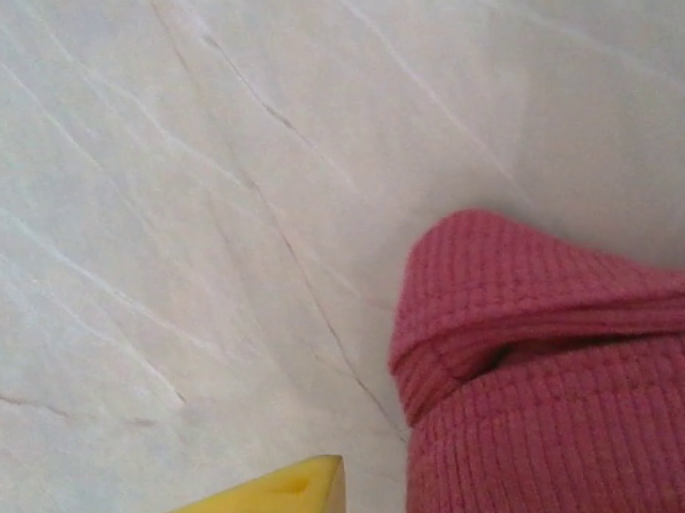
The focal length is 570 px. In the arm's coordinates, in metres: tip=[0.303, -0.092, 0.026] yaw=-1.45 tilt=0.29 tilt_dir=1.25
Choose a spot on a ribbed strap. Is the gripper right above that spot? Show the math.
Ribbed strap: at (618, 385)
Where the gripper would land: (412, 444)
Offset right in the picture ≈ 0.030 m
Offset up in the picture ≈ 0.031 m
Picture right, in the arm's axes = (cos(yaw), sin(yaw)) = (cos(-1.45), sin(-1.45)) = (0.121, -0.993)
Picture up, in the arm's axes = (-sin(yaw), cos(yaw)) = (0.993, 0.121)
Move = offset right × picture right + offset up × picture up = 0.030 × (0.121, -0.993) + 0.031 × (0.993, 0.121) = (0.034, -0.026) m
New position = tip + move = (0.303, -0.092) + (0.034, -0.026) = (0.337, -0.118) m
Length of the move = √(0.034² + (-0.026)²) = 0.043 m
Lined up (within 0.02 m)? 0.043 ≥ 0.02, so no
